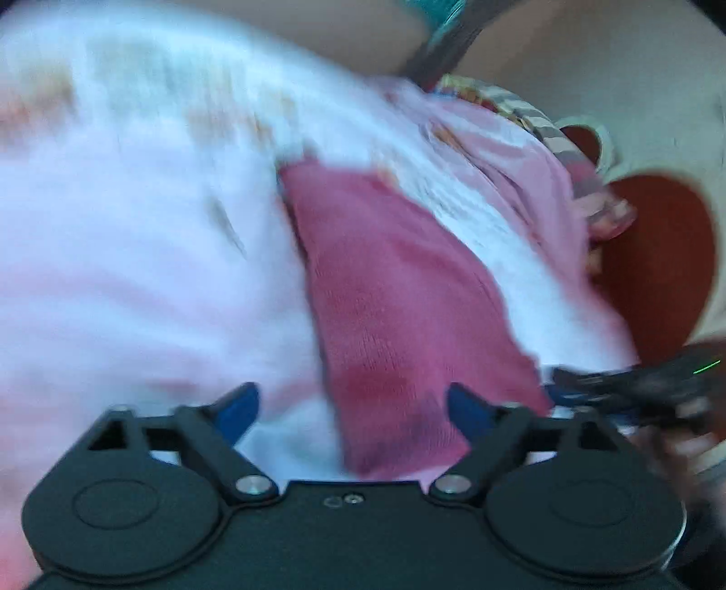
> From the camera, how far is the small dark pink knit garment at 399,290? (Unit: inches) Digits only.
7.1
